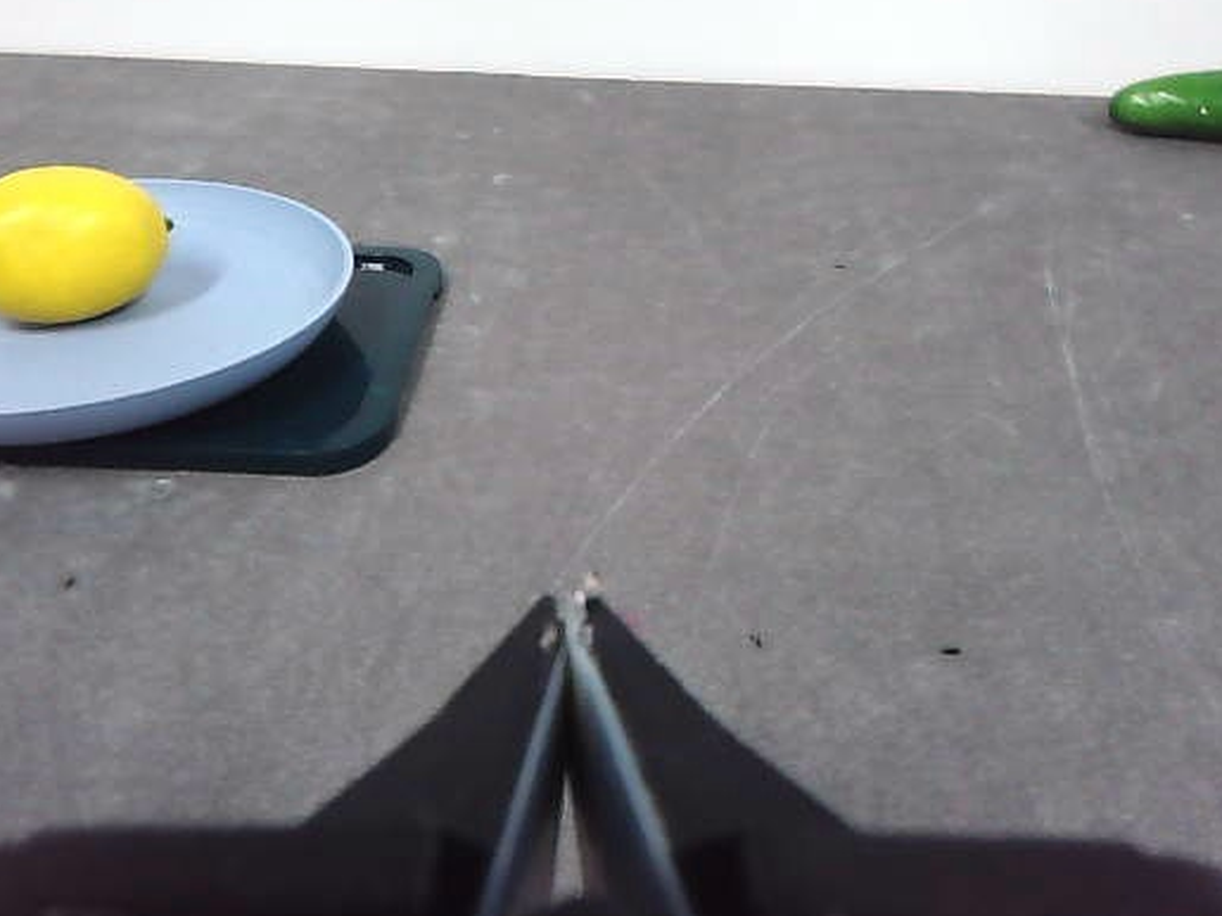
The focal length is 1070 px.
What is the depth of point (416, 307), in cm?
43.8
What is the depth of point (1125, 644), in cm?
29.7
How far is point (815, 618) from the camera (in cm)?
30.3
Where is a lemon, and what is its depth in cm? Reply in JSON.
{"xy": [53, 243], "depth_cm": 37.7}
